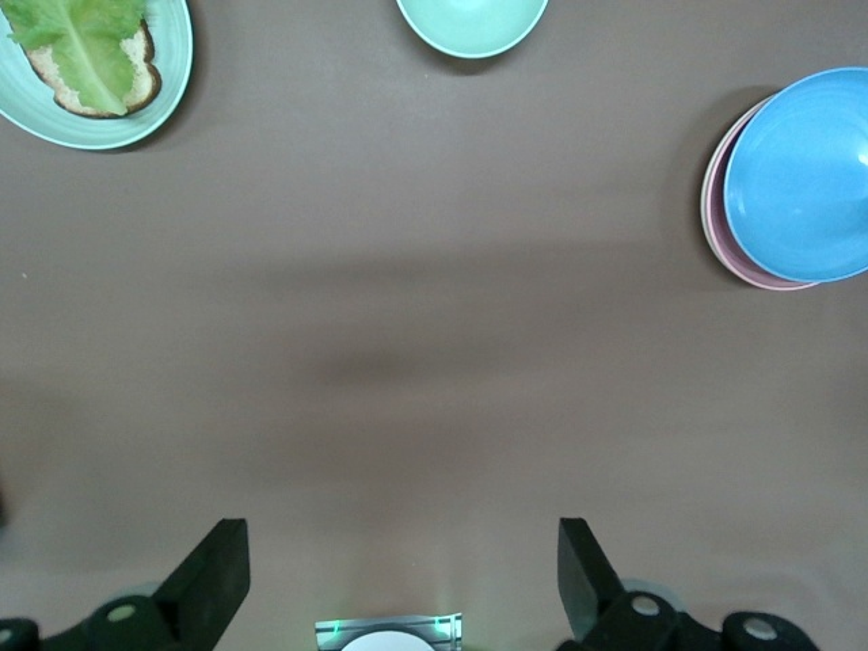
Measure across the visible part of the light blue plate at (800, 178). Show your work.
Actual size: about 19.6 cm
Opposite edges: (795, 83), (795, 280)
Size in the image = 280 - 83 = 197 px
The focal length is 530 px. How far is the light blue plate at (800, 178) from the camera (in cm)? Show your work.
Depth = focal length * actual size / size in the image = 530 * 19.6 / 197 = 52.7 cm
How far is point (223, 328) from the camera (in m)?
0.55
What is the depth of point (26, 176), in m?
0.49
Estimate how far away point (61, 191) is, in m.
0.50
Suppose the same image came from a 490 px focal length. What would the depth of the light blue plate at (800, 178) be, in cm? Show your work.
Depth = focal length * actual size / size in the image = 490 * 19.6 / 197 = 48.8 cm
